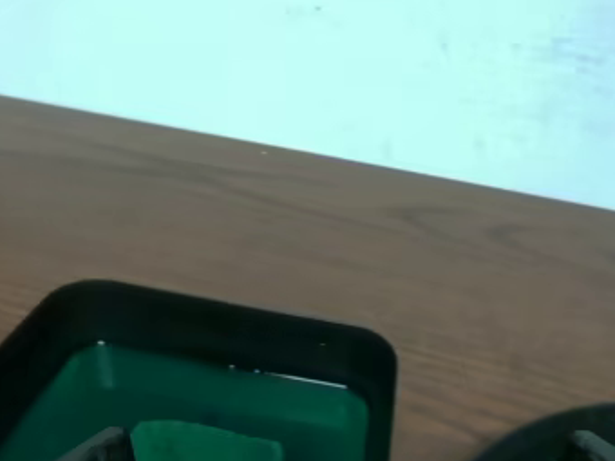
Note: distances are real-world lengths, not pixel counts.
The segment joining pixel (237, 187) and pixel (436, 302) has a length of 222 mm.
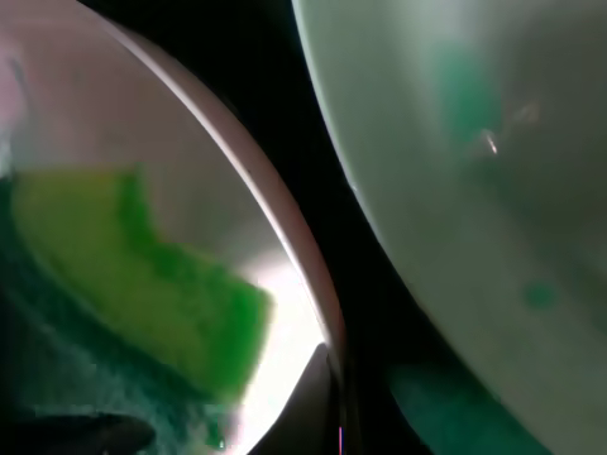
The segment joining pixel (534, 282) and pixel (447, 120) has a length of 34 mm.
